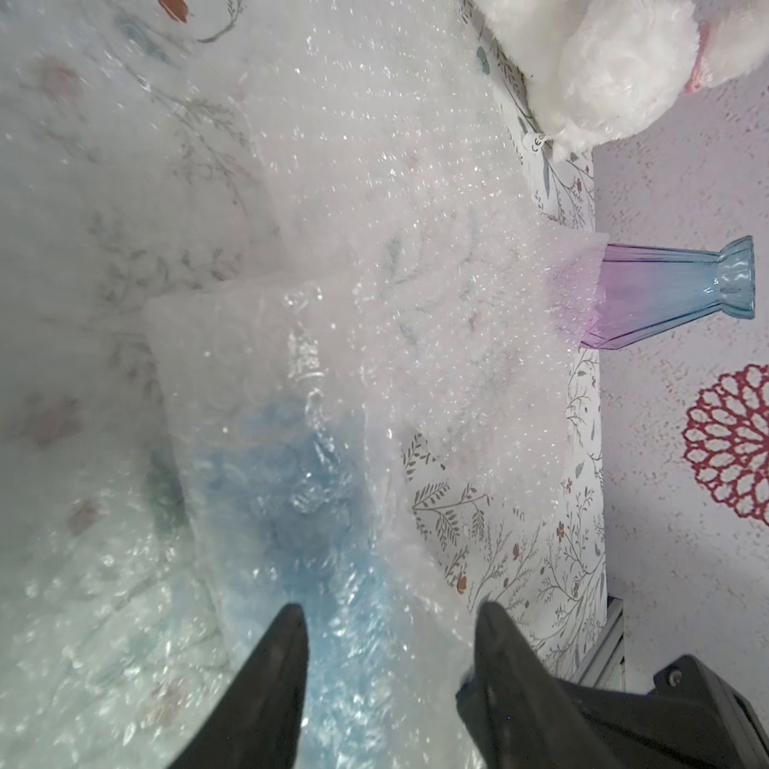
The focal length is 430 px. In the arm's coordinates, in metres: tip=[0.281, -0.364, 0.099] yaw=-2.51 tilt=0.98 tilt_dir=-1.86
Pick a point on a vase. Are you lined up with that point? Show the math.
Vase: at (660, 286)
Spot straight below the gripper: (209, 545)
Offset right in the image ~ 0.324 m
Offset up in the image ~ 0.135 m
Image right, in the arm's axes = (cos(yaw), sin(yaw)) = (cos(-2.51), sin(-2.51)) = (-0.807, -0.590)
Image up, in the arm's axes = (-sin(yaw), cos(yaw)) = (0.590, -0.807)
Move = offset right * image right + offset up * image up = 0.324 * (-0.807, -0.590) + 0.135 * (0.590, -0.807) = (-0.182, -0.300) m
New position = tip + move = (0.281, -0.364) + (-0.182, -0.300) = (0.099, -0.664) m
Distance to move = sqrt((-0.182)**2 + (-0.300)**2) = 0.351 m
Lined up (within 0.02 m)? 0.351 >= 0.02, so no
